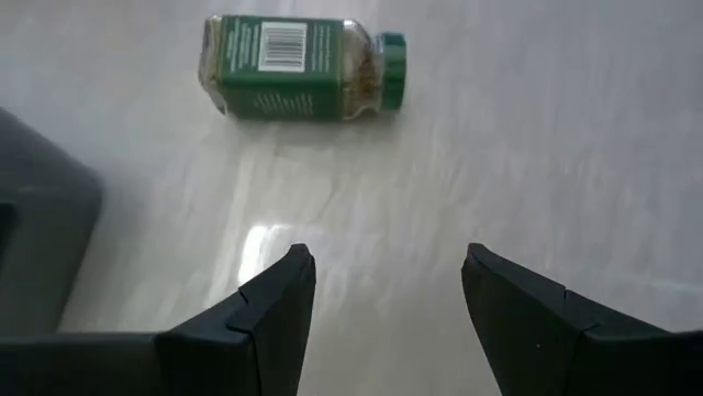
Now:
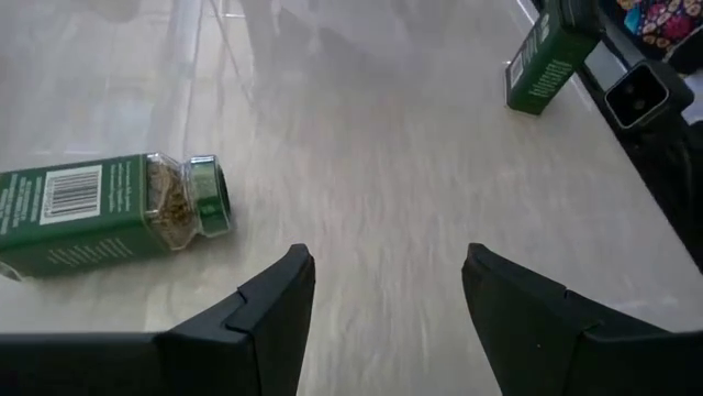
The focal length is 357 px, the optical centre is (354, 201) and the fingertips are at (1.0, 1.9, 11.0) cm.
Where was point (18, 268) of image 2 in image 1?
[228, 104]
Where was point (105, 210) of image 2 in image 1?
[309, 68]
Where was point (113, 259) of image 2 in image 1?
[296, 114]
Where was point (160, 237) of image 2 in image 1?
[342, 104]
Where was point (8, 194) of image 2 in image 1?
[233, 36]
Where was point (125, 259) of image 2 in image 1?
[304, 117]
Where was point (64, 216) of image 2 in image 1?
[276, 66]
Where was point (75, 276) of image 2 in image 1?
[259, 122]
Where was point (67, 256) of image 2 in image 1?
[267, 103]
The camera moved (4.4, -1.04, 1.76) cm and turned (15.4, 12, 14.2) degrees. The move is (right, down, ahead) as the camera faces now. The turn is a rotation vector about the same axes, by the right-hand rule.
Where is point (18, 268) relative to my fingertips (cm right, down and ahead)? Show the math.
Match in image 1: (228, 104)
Lens distortion: small
Without the rotation = (228, 104) rotated by (-15.4, -12, -14.2) degrees = (131, 243)
Shift in x = 131 - 18 = 113 px
Pixels from centre = 131 - 354 = -223 px
Depth = (focal length · move right - pixels from centre · move ahead) / shift = (357 · 4.4 - (-223) · 1.76) / 113 = (1570.8 - (-392.48)) / 113 = 1963.28 / 113 = 17.4 cm
Right of the camera ≈ -16.6 cm
Down from the camera ≈ 3.3 cm
From the fingertips = (right, down, depth) - fingertips = (-16.6, 3.3, 17.4) - (1.0, 1.9, 11.0) = (-17.6, 1.4, 6.4) cm
Would closing now pinch that exact spot? no
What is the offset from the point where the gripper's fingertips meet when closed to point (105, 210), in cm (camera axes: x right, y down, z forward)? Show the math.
Match in image 1: (309, 68)
Lens distortion: small
Without the rotation = (309, 68) rotated by (-15.4, -12, -14.2) degrees = (215, 189)
Shift in x = 215 - 105 = 110 px
Pixels from centre = 215 - 354 = -139 px
Depth = (focal length · move right - pixels from centre · move ahead) / shift = (357 · 4.4 - (-139) · 1.76) / 110 = (1570.8 - (-244.64)) / 110 = 1815.44 / 110 = 16.5 cm
Right of the camera = (x - centre x) · depth / focal length = (105 - 354) · 16.5 / 357 = -11.5 cm
Down from the camera = (y - centre y) · depth / focal length = (210 - 201) · 16.5 / 357 = 0.4 cm
From the fingertips = (right, down, depth) - fingertips = (-11.5, 0.4, 16.5) - (1.0, 1.9, 11.0) = (-12.5, -1.5, 5.5) cm
Would closing now pinch that exact spot? no
